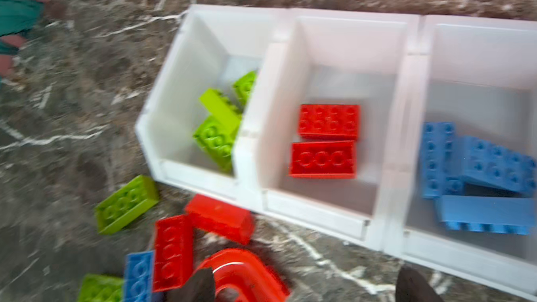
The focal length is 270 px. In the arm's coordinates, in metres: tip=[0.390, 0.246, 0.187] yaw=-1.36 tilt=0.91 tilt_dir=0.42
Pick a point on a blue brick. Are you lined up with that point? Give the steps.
Blue brick: pixel (465, 213)
Where the gripper would land if lowered vertically: (347, 264)
Gap right in the picture ≈ 0.097 m
Gap up in the picture ≈ 0.034 m
Picture right, in the arm's axes = (cos(yaw), sin(yaw)) = (cos(-1.36), sin(-1.36)) = (0.209, -0.978)
Picture up, in the arm's axes = (-sin(yaw), cos(yaw)) = (0.978, 0.209)
Move = gap right × picture right + gap up × picture up = 0.097 × (0.209, -0.978) + 0.034 × (0.978, 0.209) = (0.054, -0.088) m
Goal = tip + move = (0.390, 0.246) + (0.054, -0.088) = (0.444, 0.158) m
Distance to move = √(0.054² + (-0.088)²) = 0.103 m
Lined up (within 0.02 m)? 0.103 ≥ 0.02, so no
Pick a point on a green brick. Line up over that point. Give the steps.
Green brick: pixel (135, 197)
Where the gripper would land if lowered vertically: (347, 264)
Gap right in the picture ≈ -0.236 m
Gap up in the picture ≈ 0.066 m
Picture right, in the arm's axes = (cos(yaw), sin(yaw)) = (cos(-1.36), sin(-1.36)) = (0.209, -0.978)
Picture up, in the arm's axes = (-sin(yaw), cos(yaw)) = (0.978, 0.209)
Move = gap right × picture right + gap up × picture up = -0.236 × (0.209, -0.978) + 0.066 × (0.978, 0.209) = (0.015, 0.245) m
Goal = tip + move = (0.390, 0.246) + (0.015, 0.245) = (0.405, 0.491) m
Distance to move = √(0.015² + 0.245²) = 0.245 m
Lined up already (within 0.02 m)? 0.245 ≥ 0.02, so no
